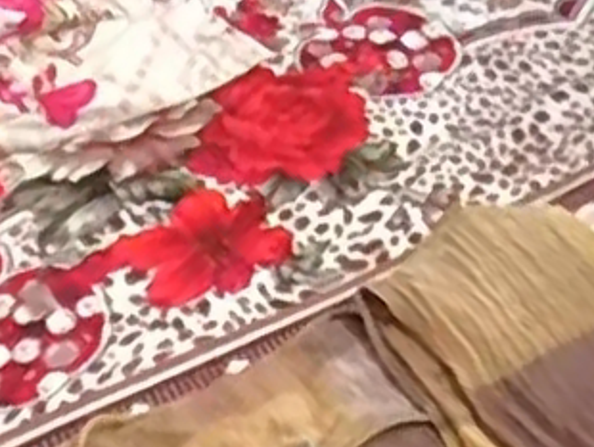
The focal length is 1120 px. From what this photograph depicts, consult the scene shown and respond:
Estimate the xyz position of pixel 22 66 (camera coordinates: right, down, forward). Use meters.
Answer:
(-0.165, -0.095, 0.677)

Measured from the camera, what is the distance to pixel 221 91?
702 millimetres

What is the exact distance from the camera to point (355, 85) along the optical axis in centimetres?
70.1

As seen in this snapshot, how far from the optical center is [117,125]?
0.670 metres

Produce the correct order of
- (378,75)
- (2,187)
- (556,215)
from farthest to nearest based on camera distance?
1. (378,75)
2. (2,187)
3. (556,215)

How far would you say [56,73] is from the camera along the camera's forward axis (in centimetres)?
69.1

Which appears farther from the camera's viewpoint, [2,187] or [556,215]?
[2,187]

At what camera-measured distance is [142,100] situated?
0.687m

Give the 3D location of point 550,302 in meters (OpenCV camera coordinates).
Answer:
(0.123, 0.038, 0.540)

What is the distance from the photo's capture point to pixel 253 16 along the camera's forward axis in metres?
0.763

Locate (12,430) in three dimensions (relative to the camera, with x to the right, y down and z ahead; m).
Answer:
(-0.126, 0.091, 0.513)

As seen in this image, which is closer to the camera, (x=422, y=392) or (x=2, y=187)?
(x=422, y=392)

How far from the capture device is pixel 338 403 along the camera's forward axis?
0.503 metres

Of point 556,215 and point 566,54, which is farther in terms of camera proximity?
point 566,54

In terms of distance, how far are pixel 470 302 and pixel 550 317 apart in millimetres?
40

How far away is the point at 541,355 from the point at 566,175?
0.149 metres

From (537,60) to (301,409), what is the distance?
329mm

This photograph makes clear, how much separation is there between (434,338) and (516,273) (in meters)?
0.060

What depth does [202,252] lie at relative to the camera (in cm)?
59.5

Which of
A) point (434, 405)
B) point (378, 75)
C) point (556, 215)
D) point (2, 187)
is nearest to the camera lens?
point (434, 405)

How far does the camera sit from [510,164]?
64.1 centimetres

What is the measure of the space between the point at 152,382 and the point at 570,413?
19.0 centimetres

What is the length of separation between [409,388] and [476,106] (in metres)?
0.237
